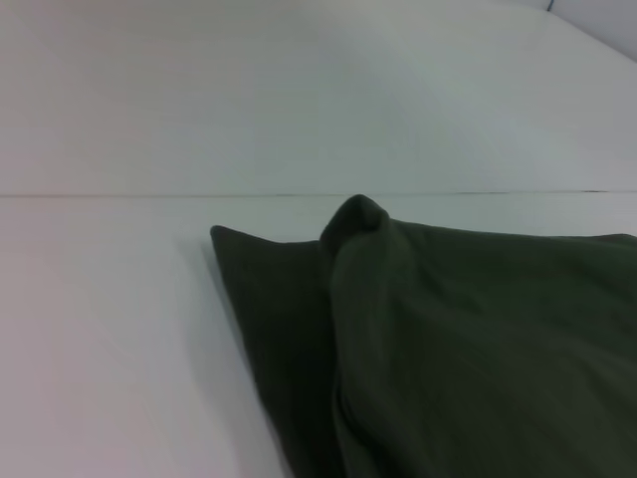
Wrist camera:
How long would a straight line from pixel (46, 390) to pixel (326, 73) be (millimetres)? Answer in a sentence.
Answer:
distance from pixel (46, 390) to pixel (326, 73) is roughly 437 millimetres
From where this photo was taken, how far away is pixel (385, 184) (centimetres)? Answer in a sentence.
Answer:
The z-distance from the camera to pixel (385, 184) is 44.1 centimetres.
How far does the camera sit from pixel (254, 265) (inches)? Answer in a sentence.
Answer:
From where the picture was taken, pixel (254, 265) is about 12.6 inches away.
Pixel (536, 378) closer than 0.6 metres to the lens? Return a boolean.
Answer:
true
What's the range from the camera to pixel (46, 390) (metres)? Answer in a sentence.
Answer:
Pixel (46, 390) sits 0.236 metres from the camera.
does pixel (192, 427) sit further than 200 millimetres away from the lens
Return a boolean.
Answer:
true
